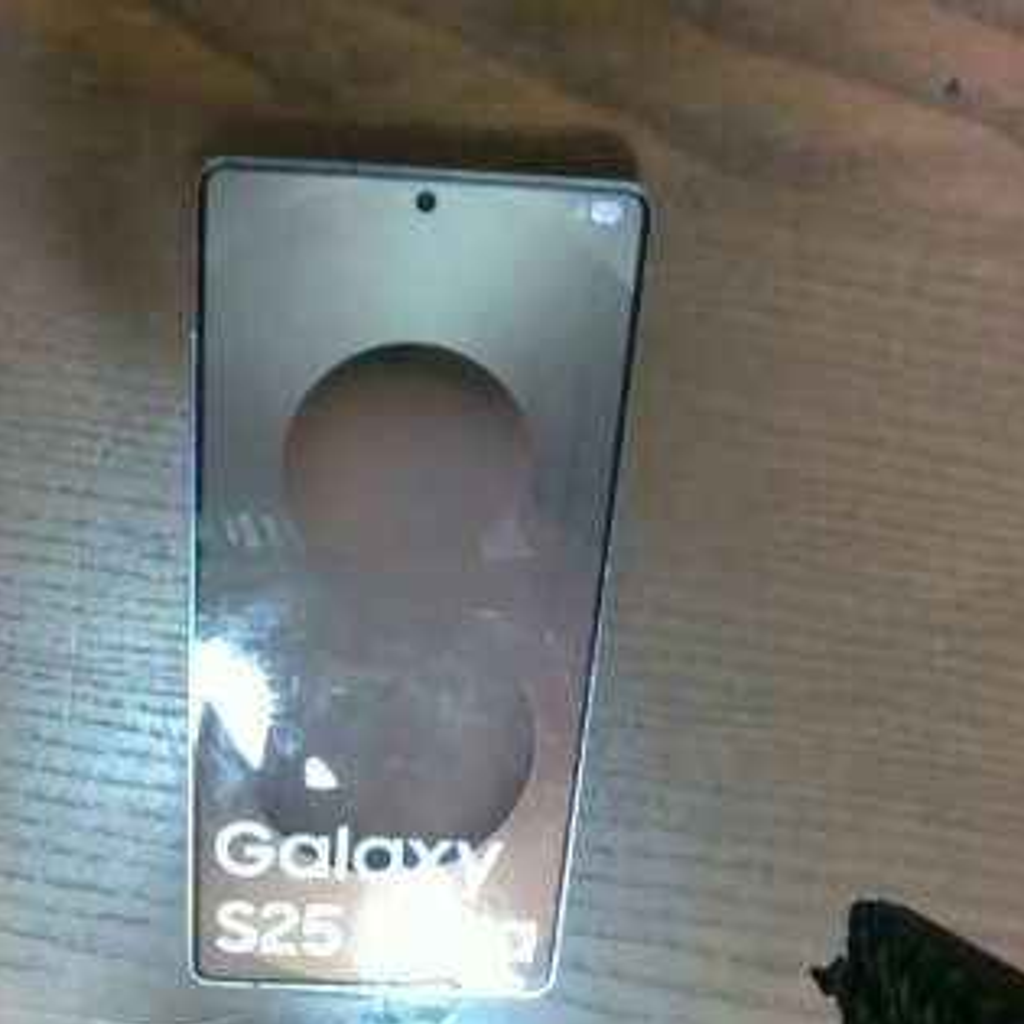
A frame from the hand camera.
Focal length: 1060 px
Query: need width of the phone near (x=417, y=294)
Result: Looks like 76 mm.
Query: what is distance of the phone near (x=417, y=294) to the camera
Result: 181 mm from the camera.
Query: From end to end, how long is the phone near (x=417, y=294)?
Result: Around 161 mm, longest side.
